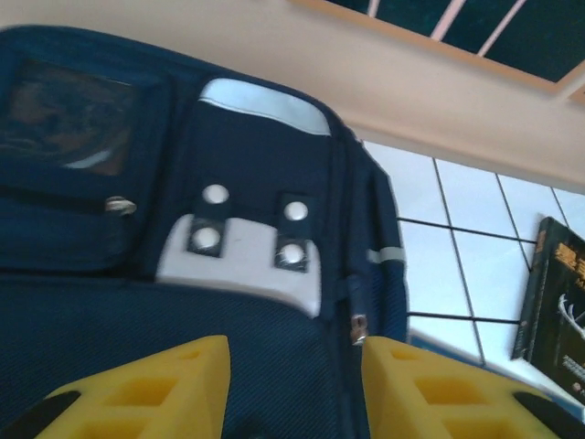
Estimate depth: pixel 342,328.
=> 24.3 cm
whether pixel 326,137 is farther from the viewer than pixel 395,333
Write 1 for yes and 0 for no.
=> 1
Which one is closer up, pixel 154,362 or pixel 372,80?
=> Pixel 154,362
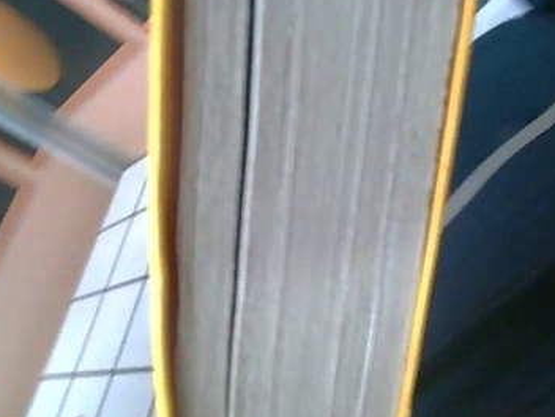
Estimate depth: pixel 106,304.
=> 68.0 cm
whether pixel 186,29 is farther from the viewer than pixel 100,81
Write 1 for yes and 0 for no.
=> 0
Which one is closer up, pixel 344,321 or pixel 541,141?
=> Pixel 344,321
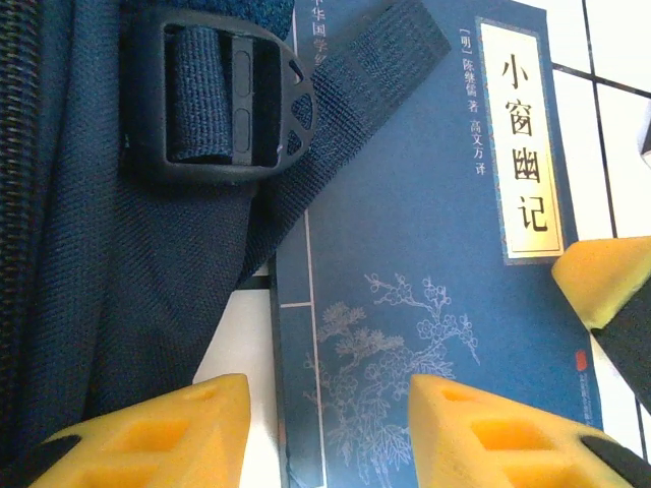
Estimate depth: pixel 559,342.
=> 15.3 cm
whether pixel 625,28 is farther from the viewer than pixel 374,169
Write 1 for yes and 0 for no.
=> 1
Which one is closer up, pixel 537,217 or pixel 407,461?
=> Pixel 407,461
